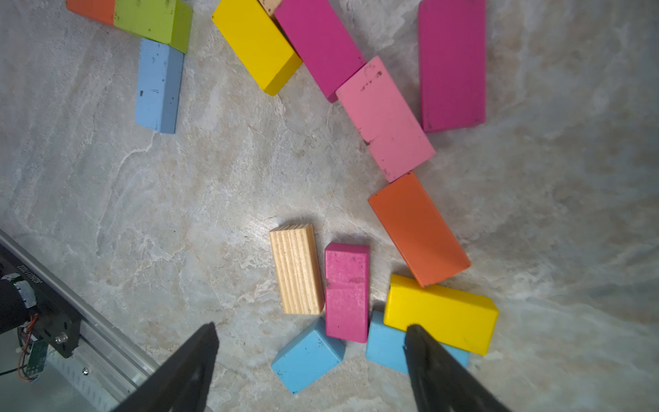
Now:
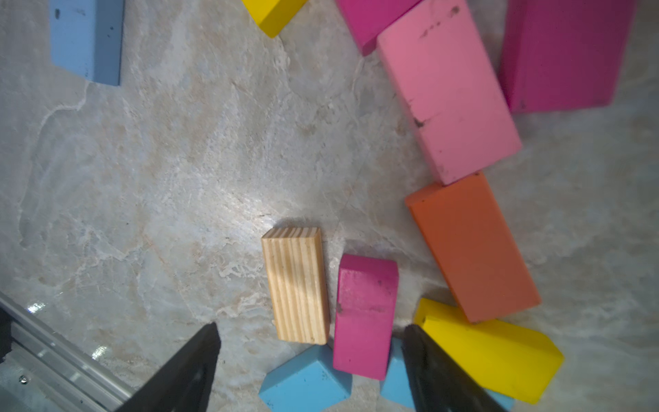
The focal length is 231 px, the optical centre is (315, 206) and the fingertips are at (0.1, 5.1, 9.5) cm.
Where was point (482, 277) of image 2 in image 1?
[424, 249]
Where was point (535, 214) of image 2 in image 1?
[464, 201]
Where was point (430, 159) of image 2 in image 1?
[378, 166]
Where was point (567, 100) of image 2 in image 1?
[457, 121]
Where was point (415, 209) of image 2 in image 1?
[371, 201]
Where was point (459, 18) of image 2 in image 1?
[382, 77]
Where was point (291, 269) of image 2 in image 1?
[290, 254]
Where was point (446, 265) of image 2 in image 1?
[399, 243]
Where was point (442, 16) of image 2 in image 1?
[372, 77]
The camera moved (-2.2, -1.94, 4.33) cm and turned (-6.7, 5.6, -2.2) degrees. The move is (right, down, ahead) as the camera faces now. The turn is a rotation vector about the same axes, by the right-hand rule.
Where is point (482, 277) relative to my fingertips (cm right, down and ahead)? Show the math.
In image 1: (424, 249)
Lens distortion: small
Corrected for the turn = (424, 249) rotated by (6.7, -5.6, 2.2) degrees = (395, 224)
Shift in x = 395 - 482 = -87 px
Pixels from centre = 395 - 315 = 80 px
Depth = (focal length * move right - pixels from centre * move ahead) / shift = (231 * (-2.2) - 80 * 4.33) / (-87) = (-508.2 - 346.4) / (-87) = -854.6 / (-87) = 9.8 cm
Right of the camera = (x - centre x) * depth / focal length = (482 - 315) * 9.8 / 231 = 7.1 cm
Down from the camera = (y - centre y) * depth / focal length = (277 - 206) * 9.8 / 231 = 3.0 cm
From the fingertips = (right, down, depth) - fingertips = (7.1, 3.0, 9.8) - (0.1, 5.1, 9.5) = (7.0, -2.1, 0.3) cm
Would the fingertips close on that exact spot? no
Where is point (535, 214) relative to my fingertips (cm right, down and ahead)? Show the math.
In image 1: (464, 201)
Lens distortion: small
Corrected for the turn = (464, 201) rotated by (6.7, -5.6, 2.2) degrees = (435, 180)
Shift in x = 435 - 535 = -100 px
Pixels from centre = 435 - 315 = 120 px
Depth = (focal length * move right - pixels from centre * move ahead) / shift = (231 * (-2.2) - 120 * 4.33) / (-100) = (-508.2 - 519.6) / (-100) = -1027.8 / (-100) = 10.3 cm
Right of the camera = (x - centre x) * depth / focal length = (535 - 315) * 10.3 / 231 = 9.8 cm
Down from the camera = (y - centre y) * depth / focal length = (214 - 206) * 10.3 / 231 = 0.4 cm
From the fingertips = (right, down, depth) - fingertips = (9.8, 0.4, 10.3) - (0.1, 5.1, 9.5) = (9.7, -4.7, 0.8) cm
Would the fingertips close on that exact spot? no
